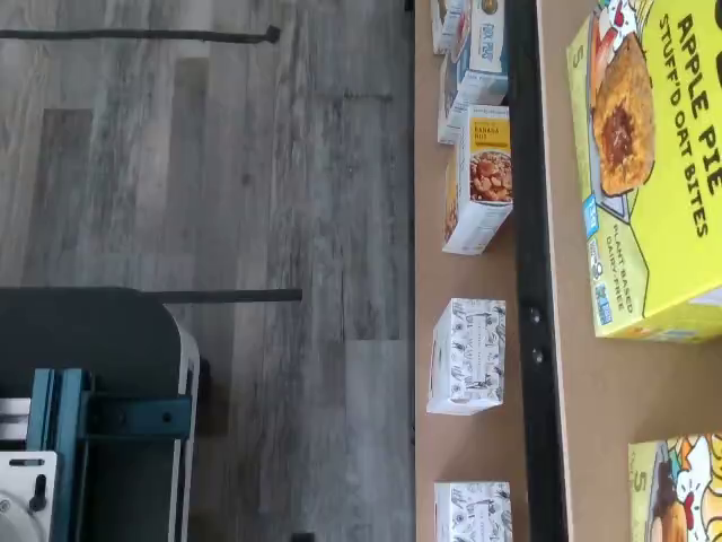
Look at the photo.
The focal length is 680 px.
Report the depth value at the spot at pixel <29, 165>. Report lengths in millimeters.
About 1093mm.
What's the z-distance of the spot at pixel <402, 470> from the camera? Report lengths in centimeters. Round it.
The spot at pixel <402, 470> sits about 98cm away.
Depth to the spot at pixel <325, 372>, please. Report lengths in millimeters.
I'd say 1015mm.
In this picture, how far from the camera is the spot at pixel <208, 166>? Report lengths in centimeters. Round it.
It's roughly 110cm from the lens.
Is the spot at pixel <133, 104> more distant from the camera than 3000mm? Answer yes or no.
No.
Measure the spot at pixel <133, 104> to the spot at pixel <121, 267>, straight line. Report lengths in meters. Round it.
My estimate is 0.28m.
